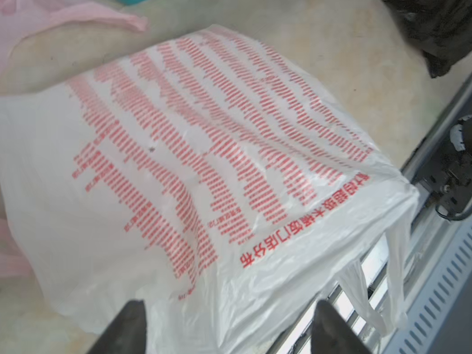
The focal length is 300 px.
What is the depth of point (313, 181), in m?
0.191
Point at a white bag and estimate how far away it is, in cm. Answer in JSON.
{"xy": [198, 187], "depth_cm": 19.9}
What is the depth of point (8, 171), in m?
0.238
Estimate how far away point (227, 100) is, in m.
0.248
